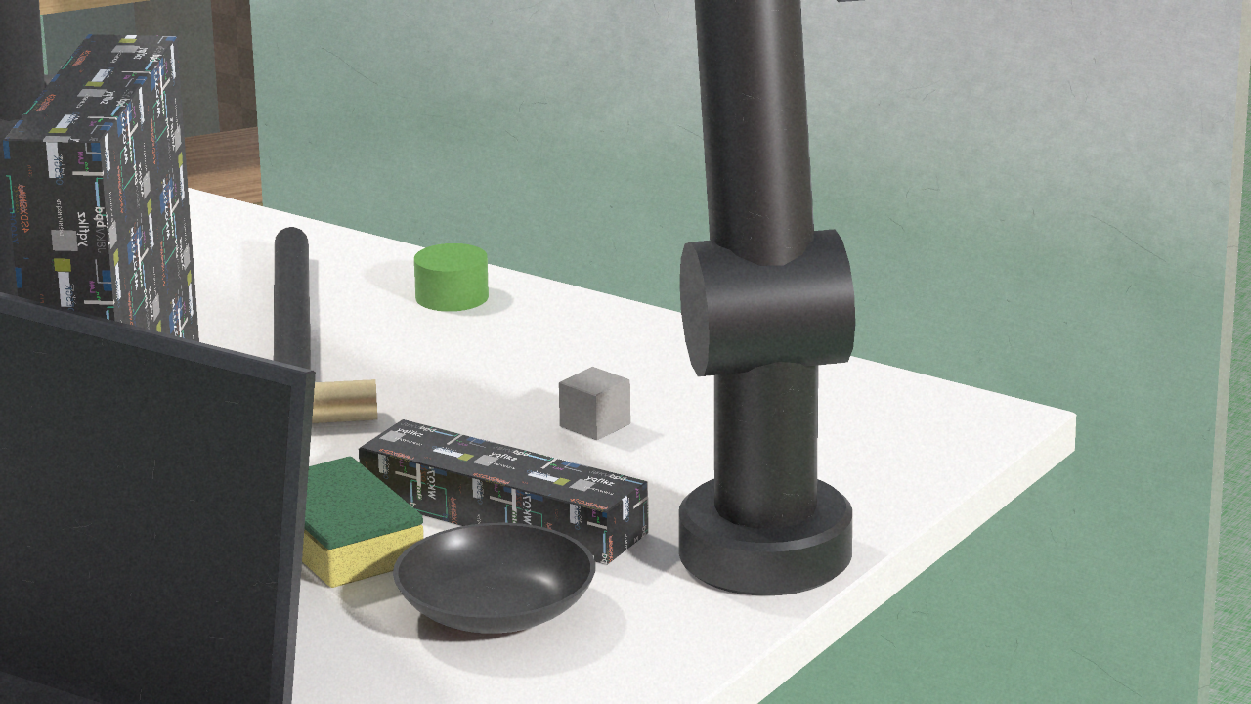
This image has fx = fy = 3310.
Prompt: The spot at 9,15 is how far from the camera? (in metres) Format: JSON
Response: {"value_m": 2.07}

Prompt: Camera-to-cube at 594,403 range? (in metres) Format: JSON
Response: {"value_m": 2.12}

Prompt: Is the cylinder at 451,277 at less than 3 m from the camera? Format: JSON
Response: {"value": true}

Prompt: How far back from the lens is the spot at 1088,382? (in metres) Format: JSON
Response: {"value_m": 2.39}

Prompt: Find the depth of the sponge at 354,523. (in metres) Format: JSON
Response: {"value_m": 1.96}

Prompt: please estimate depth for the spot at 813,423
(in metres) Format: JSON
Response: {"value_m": 1.93}

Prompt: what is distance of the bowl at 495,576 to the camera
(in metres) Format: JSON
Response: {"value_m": 1.95}

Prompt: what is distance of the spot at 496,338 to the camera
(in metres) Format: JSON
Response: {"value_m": 2.28}

